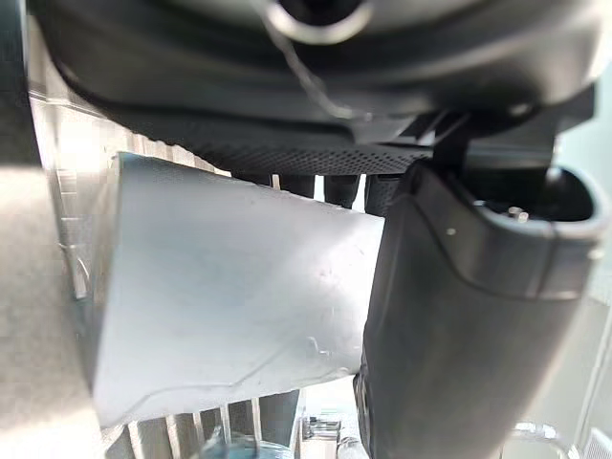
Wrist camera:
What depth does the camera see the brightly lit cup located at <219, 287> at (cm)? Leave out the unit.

6.8

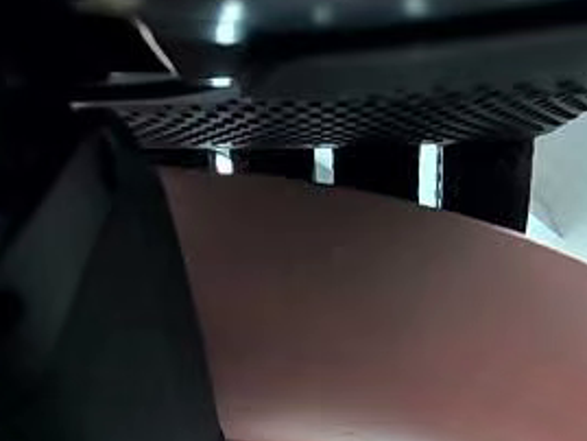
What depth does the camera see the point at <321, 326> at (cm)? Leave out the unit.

7.3

